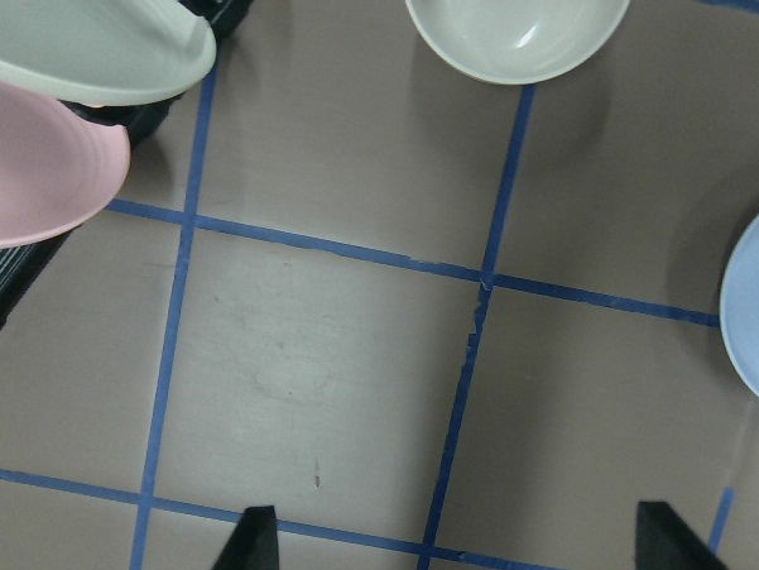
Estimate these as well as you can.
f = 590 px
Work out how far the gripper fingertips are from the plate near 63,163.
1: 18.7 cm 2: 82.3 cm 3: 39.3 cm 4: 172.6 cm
3

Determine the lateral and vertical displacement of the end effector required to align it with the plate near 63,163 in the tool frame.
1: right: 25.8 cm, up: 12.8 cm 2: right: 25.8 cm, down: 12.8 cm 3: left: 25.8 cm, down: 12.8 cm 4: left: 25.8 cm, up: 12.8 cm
4

